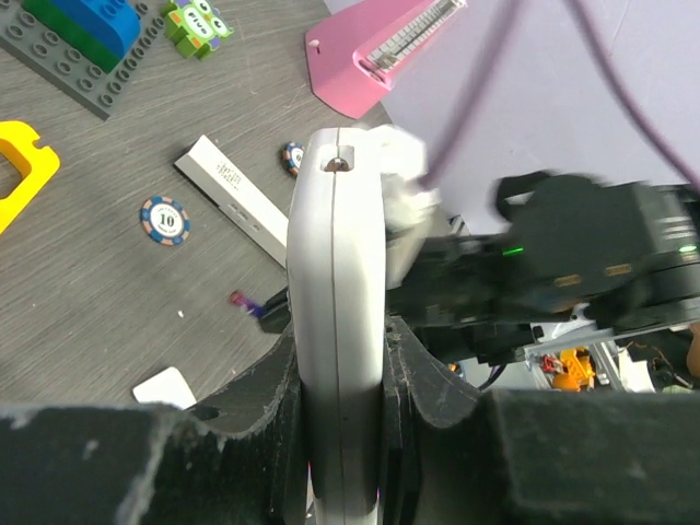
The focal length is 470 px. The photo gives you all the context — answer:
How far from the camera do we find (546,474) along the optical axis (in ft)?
0.109

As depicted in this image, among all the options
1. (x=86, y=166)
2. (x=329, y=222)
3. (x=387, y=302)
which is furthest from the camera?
(x=86, y=166)

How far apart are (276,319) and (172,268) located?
0.095 m

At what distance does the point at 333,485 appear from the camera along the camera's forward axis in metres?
0.102

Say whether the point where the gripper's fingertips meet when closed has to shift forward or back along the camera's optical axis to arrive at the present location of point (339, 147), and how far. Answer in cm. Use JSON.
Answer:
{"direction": "back", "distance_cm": 5.4}

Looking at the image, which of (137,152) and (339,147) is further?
(137,152)

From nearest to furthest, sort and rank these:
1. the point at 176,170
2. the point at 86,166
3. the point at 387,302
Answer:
the point at 387,302, the point at 86,166, the point at 176,170

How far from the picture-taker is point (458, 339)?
1.815 feet

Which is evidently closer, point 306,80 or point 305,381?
point 305,381

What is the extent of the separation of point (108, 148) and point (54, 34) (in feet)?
0.275

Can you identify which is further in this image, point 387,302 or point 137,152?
point 137,152

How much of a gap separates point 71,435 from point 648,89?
30.73 inches

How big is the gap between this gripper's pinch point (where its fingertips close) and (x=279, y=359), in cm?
5.0

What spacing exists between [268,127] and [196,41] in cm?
10.8

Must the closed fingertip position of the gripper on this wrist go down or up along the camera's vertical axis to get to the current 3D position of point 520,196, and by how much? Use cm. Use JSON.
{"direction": "up", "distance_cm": 4.9}

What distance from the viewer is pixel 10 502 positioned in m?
0.030

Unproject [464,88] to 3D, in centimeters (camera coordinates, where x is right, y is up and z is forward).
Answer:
(17.6, 26.7, 71.9)

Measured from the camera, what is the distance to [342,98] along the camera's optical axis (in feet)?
2.001

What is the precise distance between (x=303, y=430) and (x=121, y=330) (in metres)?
0.258

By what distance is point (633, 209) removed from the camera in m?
0.202

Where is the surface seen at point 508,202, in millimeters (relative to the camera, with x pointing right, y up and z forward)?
(74, 28, 220)

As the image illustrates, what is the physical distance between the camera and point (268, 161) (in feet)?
1.602

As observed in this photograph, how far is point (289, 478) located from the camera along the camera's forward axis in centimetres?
8.3

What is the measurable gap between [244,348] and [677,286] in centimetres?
30.5

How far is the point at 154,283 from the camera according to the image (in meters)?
0.345

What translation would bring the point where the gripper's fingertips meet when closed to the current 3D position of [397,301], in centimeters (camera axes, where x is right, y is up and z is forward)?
(2.8, -0.4, 12.7)

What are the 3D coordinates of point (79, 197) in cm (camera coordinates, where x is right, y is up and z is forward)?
(-18.3, 4.4, 32.2)
